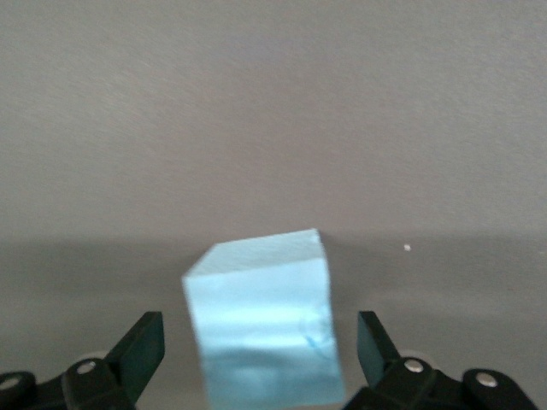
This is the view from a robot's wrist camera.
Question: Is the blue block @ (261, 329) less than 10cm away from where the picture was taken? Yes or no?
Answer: no

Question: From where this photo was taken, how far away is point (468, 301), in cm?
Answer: 18.6cm

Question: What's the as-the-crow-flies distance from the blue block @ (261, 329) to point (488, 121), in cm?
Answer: 15.8cm

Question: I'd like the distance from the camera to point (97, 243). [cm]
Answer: 18.9cm

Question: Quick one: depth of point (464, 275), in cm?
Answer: 18.5cm

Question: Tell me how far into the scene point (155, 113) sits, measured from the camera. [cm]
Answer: 18.0cm

